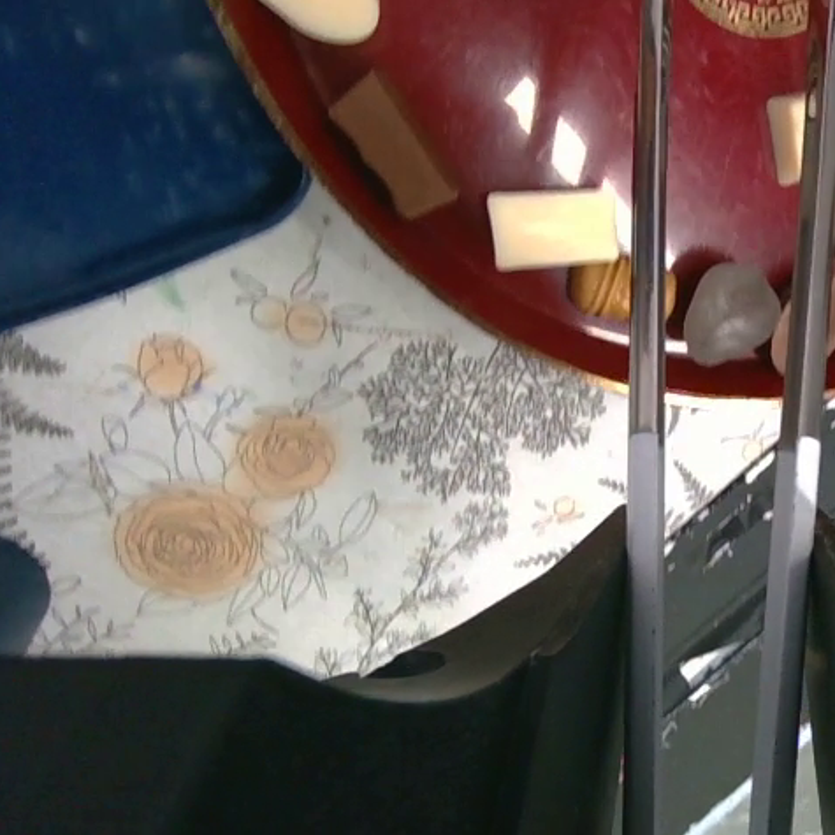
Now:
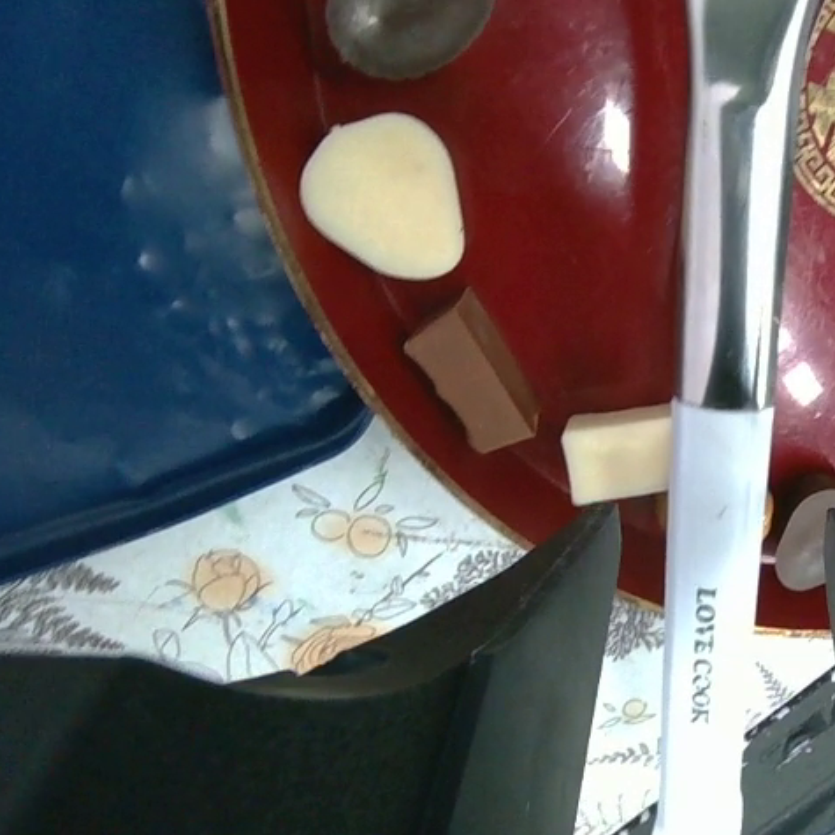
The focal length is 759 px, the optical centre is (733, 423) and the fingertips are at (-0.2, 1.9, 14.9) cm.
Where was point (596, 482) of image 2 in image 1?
[516, 252]
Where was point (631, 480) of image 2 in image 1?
[549, 251]
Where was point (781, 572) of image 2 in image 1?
[691, 351]
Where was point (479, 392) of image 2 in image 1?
[401, 157]
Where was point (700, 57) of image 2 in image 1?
out of view
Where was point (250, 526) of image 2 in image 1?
[191, 310]
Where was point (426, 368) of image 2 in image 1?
[351, 133]
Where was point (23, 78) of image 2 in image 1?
out of view
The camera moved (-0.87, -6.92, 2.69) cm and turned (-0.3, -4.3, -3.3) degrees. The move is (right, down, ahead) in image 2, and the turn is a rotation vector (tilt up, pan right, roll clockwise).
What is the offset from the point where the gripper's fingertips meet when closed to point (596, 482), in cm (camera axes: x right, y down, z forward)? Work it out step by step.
Same point in image 1: (516, 252)
Lens distortion: small
With the camera's turn undone = (516, 252) rotated by (0.3, 4.3, 3.3) degrees = (586, 241)
Disparity in y = 241 - 482 = -241 px
Pixels from centre = 241 - 423 = -182 px
Depth = (focal length * move down - pixels from centre * move ahead) / disparity = (759 * (-6.92) - (-182) * 2.69) / (-241) = (-5252.28 - (-489.58)) / (-241) = -4762.7 / (-241) = 19.8 cm
Right of the camera = (x - centre x) * depth / focal length = (596 - 733) * 19.8 / 759 = -3.6 cm
Down from the camera = (y - centre y) * depth / focal length = (482 - 423) * 19.8 / 759 = 1.5 cm
From the fingertips = (right, down, depth) - fingertips = (-3.6, 1.5, 19.8) - (-0.2, 1.9, 14.9) = (-3.4, -0.4, 4.9) cm
Between the fingers? no
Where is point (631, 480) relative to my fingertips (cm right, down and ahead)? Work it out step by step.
Same point in image 1: (549, 251)
Lens distortion: small
With the camera's turn undone = (549, 251) rotated by (0.3, 4.3, 3.3) degrees = (618, 241)
Disparity in y = 241 - 480 = -239 px
Pixels from centre = 241 - 423 = -182 px
Depth = (focal length * move down - pixels from centre * move ahead) / disparity = (759 * (-6.92) - (-182) * 2.69) / (-239) = (-5252.28 - (-489.58)) / (-239) = -4762.7 / (-239) = 19.9 cm
Right of the camera = (x - centre x) * depth / focal length = (631 - 733) * 19.9 / 759 = -2.7 cm
Down from the camera = (y - centre y) * depth / focal length = (480 - 423) * 19.9 / 759 = 1.5 cm
From the fingertips = (right, down, depth) - fingertips = (-2.7, 1.5, 19.9) - (-0.2, 1.9, 14.9) = (-2.5, -0.4, 5.0) cm
Between the fingers? no
